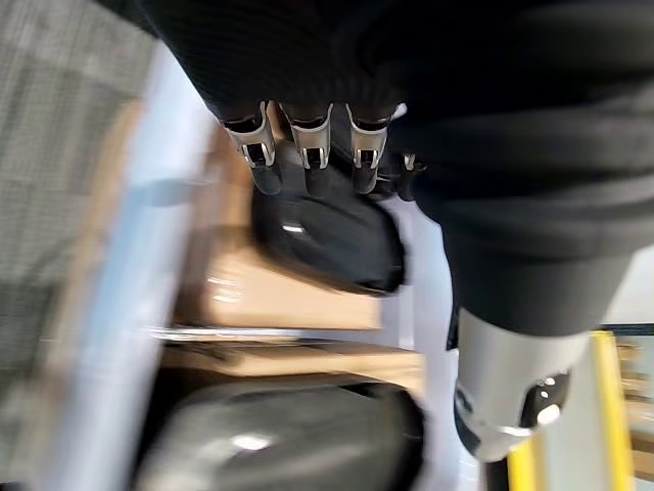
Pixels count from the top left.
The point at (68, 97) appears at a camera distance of 52.8cm.
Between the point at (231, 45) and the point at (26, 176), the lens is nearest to the point at (231, 45).
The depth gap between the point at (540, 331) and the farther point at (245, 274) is 19.5cm.
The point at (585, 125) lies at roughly 4.3cm from the camera.
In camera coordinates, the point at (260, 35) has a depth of 6.1cm.
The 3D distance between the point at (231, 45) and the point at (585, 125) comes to 6.4cm.
